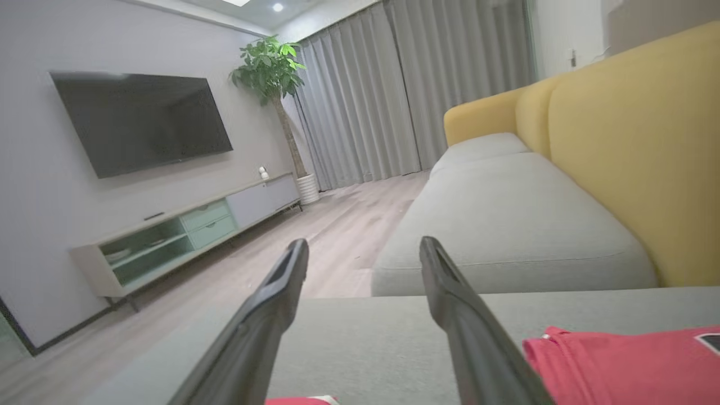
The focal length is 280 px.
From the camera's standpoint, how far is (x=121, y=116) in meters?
2.020

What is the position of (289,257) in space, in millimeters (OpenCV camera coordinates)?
(-25, 12, 98)

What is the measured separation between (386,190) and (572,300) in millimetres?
2947

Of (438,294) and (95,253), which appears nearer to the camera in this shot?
(438,294)

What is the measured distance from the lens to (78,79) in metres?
1.795

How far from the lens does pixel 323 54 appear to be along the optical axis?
12.284 ft

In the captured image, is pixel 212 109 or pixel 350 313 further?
pixel 212 109

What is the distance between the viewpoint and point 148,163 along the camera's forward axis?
2.164 m

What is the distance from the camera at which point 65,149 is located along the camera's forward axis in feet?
5.793

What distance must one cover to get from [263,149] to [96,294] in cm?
226.1

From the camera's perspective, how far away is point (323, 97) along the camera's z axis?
3969mm

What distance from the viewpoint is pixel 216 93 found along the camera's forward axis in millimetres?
2924

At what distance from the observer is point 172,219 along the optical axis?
6.813 ft

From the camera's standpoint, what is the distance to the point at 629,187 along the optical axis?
576 millimetres

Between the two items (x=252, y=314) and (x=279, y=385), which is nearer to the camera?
(x=252, y=314)

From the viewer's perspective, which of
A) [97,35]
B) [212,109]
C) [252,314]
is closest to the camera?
[252,314]

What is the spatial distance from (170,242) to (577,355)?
2.468m

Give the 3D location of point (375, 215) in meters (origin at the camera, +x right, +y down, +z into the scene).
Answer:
(0.133, -0.082, 2.387)

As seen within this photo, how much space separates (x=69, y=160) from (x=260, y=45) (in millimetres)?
2311

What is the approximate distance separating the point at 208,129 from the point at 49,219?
144.6 centimetres

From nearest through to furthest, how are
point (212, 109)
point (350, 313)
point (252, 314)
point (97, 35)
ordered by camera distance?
point (252, 314) → point (350, 313) → point (97, 35) → point (212, 109)

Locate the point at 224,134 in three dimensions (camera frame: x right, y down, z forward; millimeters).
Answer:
(-1398, -931, 2845)

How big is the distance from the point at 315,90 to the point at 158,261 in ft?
10.053
